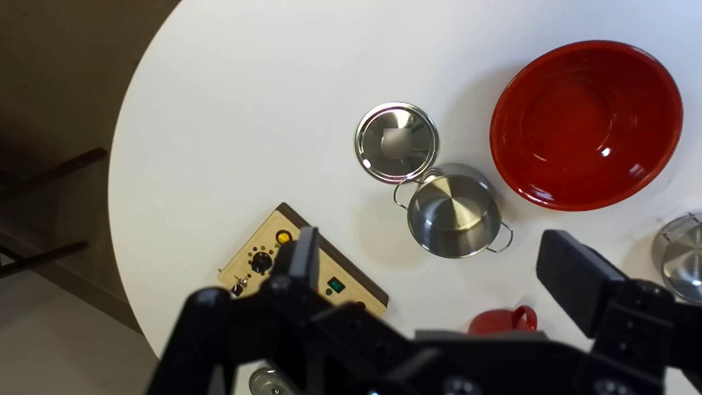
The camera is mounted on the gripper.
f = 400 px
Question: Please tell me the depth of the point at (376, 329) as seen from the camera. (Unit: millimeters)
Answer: Maybe 91 millimeters.

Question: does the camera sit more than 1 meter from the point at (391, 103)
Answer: no

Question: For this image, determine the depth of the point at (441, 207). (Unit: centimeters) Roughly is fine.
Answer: The depth is 43 centimeters.

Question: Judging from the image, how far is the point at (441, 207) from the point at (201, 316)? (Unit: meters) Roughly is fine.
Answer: 0.35 meters

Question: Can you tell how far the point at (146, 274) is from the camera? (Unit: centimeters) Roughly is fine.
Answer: Roughly 64 centimeters from the viewpoint.

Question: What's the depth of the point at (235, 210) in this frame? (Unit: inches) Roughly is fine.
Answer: Roughly 22 inches from the viewpoint.

